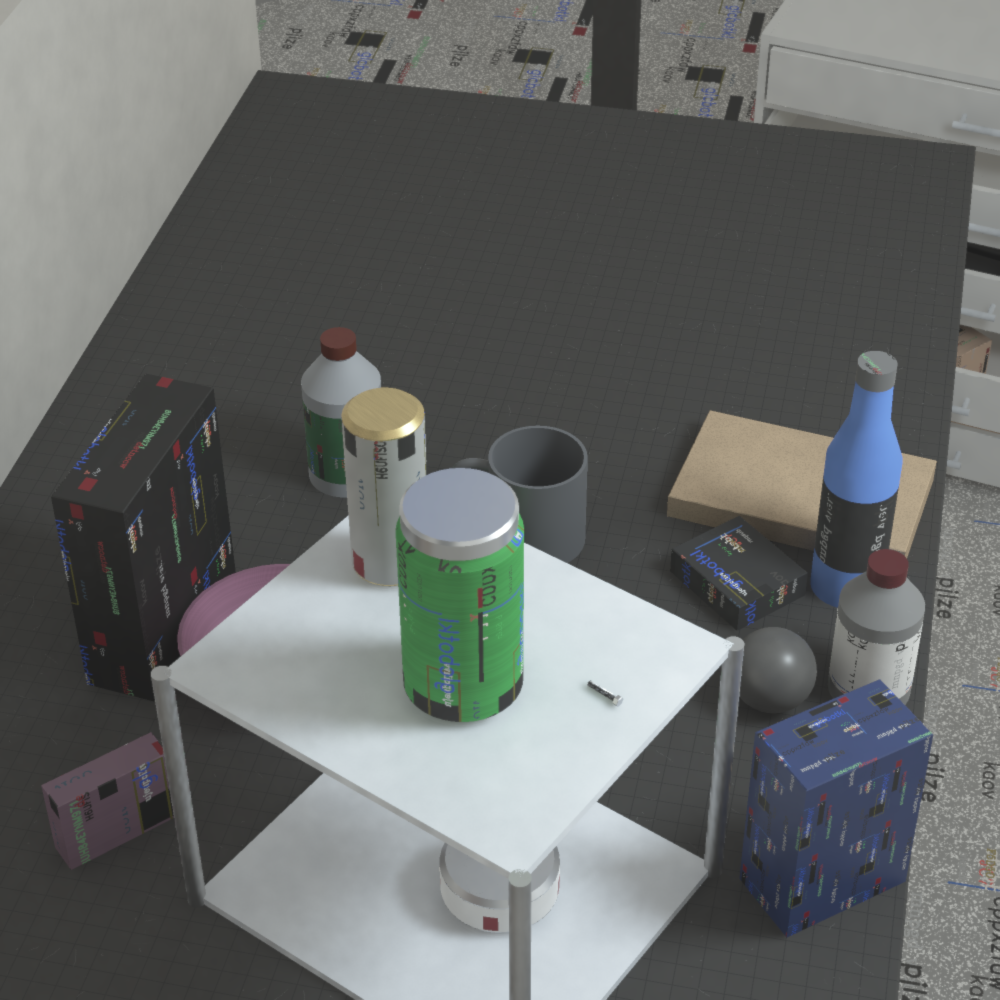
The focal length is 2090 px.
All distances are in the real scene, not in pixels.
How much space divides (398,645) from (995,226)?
1.954m

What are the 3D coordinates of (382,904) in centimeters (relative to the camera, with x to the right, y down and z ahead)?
(-8.3, 28.7, 148.4)

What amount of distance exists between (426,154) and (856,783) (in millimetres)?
1082

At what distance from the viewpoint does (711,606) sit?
1720 mm

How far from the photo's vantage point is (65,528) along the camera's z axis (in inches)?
60.94

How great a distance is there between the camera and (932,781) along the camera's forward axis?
2.759 m

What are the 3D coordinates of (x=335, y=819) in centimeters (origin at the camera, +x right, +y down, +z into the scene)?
(-12.1, 23.6, 154.4)

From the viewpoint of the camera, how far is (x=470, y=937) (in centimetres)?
146.2

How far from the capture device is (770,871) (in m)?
1.456

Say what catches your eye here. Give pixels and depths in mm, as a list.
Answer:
- bottle [327, 404]: 1765 mm
- box [108, 801]: 1501 mm

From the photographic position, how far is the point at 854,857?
1.449m

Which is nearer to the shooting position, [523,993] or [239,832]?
[523,993]

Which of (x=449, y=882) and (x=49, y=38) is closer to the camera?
(x=449, y=882)

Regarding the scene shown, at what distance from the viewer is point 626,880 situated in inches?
59.03

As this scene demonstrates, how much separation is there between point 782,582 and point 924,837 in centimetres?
109.4

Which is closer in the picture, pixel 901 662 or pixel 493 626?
pixel 493 626

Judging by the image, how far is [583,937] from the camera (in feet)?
4.795

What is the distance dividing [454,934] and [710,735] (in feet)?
0.901
